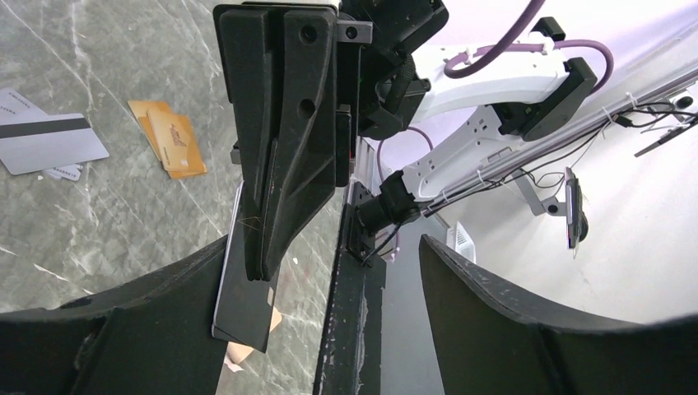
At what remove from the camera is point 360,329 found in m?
0.552

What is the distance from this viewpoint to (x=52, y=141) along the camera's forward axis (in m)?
0.335

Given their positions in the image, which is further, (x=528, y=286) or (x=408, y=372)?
(x=528, y=286)

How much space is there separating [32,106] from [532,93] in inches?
19.95

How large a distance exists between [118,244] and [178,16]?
0.423 metres

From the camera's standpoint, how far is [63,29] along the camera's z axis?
1.325 feet

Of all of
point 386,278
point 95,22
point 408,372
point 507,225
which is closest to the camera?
point 95,22

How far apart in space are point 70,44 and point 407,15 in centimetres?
39.7

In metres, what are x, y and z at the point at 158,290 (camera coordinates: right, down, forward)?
(-0.045, 0.022, 0.084)

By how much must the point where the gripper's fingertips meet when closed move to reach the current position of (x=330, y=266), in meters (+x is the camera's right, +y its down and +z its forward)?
(-0.022, 0.091, 0.429)

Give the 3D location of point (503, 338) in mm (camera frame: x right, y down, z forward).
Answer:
(31, 28, 70)

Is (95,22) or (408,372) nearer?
(95,22)

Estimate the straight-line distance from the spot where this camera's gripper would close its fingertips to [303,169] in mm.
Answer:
55

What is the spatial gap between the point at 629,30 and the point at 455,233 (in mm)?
618

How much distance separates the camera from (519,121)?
44.2 centimetres

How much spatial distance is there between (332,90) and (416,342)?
0.596m

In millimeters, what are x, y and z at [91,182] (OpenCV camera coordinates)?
(-253, -17, 348)

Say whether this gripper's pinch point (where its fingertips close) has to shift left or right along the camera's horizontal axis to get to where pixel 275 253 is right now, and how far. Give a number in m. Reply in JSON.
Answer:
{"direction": "left", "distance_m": 0.028}

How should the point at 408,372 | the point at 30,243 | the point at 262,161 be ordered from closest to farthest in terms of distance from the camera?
1. the point at 262,161
2. the point at 30,243
3. the point at 408,372

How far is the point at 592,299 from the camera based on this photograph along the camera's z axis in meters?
1.577

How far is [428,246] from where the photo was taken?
134 mm

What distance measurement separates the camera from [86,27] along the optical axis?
428mm

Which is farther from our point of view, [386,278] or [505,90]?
[386,278]

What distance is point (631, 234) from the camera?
1.349 metres

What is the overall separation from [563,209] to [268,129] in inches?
37.38

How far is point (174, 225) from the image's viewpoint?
396mm

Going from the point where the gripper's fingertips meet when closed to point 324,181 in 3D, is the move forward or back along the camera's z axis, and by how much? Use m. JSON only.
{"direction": "forward", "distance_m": 0.064}
